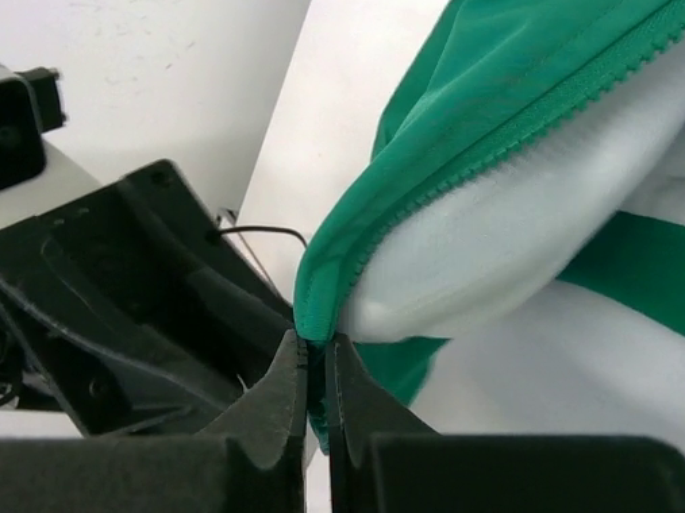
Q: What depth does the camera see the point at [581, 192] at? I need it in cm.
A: Approximately 14.7cm.
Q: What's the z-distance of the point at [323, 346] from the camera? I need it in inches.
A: Approximately 5.2in.
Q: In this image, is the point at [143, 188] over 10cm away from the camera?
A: Yes.
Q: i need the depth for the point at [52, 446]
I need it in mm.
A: Approximately 33mm.
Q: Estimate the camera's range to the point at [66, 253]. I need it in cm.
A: Approximately 17.1cm.
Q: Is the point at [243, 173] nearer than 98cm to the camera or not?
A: Yes.
